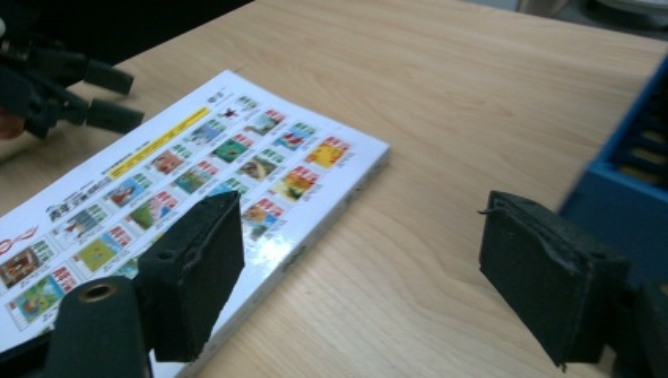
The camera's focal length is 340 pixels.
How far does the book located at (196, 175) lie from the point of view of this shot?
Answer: 24.8 centimeters
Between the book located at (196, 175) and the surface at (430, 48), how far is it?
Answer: 27.8 centimeters
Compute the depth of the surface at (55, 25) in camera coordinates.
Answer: 106.5 centimeters
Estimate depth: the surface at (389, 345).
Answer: 17.6 centimeters
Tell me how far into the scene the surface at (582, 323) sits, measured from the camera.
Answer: 6.1 centimeters
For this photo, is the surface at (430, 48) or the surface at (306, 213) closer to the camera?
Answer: The surface at (306, 213)
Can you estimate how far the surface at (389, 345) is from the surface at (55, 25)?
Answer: 139.4 centimeters
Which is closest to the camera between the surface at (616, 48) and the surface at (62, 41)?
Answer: The surface at (616, 48)
